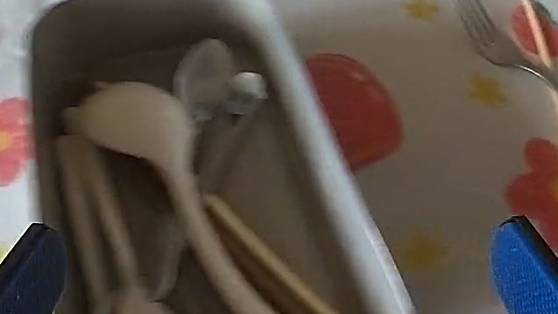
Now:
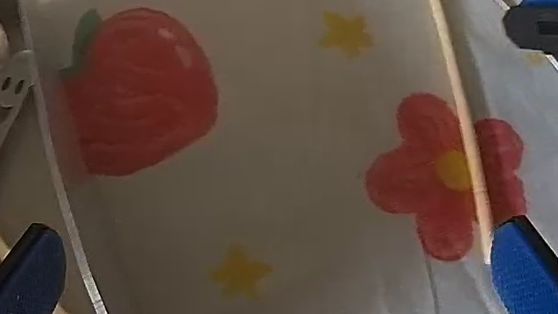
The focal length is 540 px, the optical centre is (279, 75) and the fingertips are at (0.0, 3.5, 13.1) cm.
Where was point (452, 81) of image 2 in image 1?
out of view
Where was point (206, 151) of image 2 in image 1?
[395, 164]
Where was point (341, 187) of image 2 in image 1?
[489, 197]
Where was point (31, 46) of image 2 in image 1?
[287, 69]
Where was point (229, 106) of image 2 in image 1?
[411, 133]
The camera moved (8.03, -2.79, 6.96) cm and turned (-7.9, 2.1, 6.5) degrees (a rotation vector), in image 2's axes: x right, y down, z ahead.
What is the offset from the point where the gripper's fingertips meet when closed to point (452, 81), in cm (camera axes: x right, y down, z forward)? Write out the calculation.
Match in image 1: out of view, so can't triangulate
Depth by eye ≈ 22.5 cm
Right of the camera ≈ 7.4 cm
Down from the camera ≈ 0.3 cm
Offset = (right, down, depth) - fingertips = (7.4, 0.3, 22.5) - (0.0, 3.5, 13.1) = (7.4, -3.2, 9.4) cm
Between the fingers? no
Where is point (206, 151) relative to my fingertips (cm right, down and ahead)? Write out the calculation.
Match in image 1: (395, 164)
Lens distortion: small
Without the rotation = (395, 164) rotated by (7.9, -2.1, -6.5) degrees = (378, 76)
Disparity in x = 378 - 206 = 172 px
Pixels from centre = 378 - 279 = 99 px
Depth = (focal length × move right - pixels from centre × move ahead) / disparity = (540 × 8.03 - 99 × 6.96) / 172 = (4336.2 - 689.04) / 172 = 3647.16 / 172 = 21.2 cm
Right of the camera = (x - centre x) × depth / focal length = (206 - 279) × 21.2 / 540 = -2.9 cm
Down from the camera = (y - centre y) × depth / focal length = (151 - 75) × 21.2 / 540 = 3.0 cm
Offset = (right, down, depth) - fingertips = (-2.9, 3.0, 21.2) - (0.0, 3.5, 13.1) = (-2.9, -0.5, 8.1) cm
Between the fingers? no
